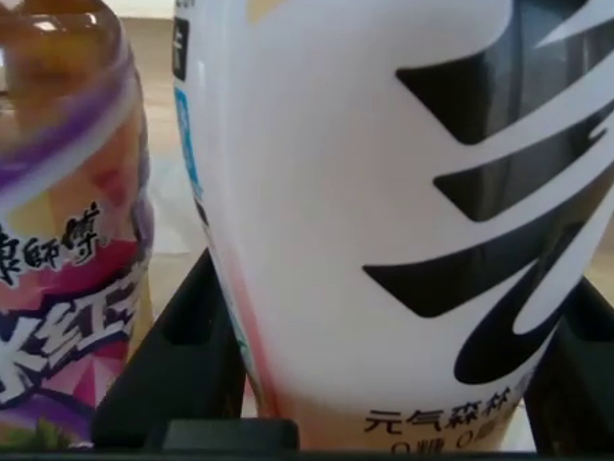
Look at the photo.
Q: Please determine whether point (568, 201) is closer to the camera than point (140, 322). Format: JSON
A: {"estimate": true}
Q: Estimate the real-world distance between point (568, 201) and point (416, 344). Answer in mm. Roughly is fine. Format: JSON
A: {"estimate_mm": 29}
Q: depth of point (207, 305)
Answer in mm. Roughly is fine. Format: JSON
A: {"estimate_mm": 93}
Q: is point (599, 361) closer than 40 mm to the camera
Format: JSON
A: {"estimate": false}
Q: what depth is point (319, 408) at
Answer in mm. Roughly is fine. Format: JSON
A: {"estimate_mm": 74}
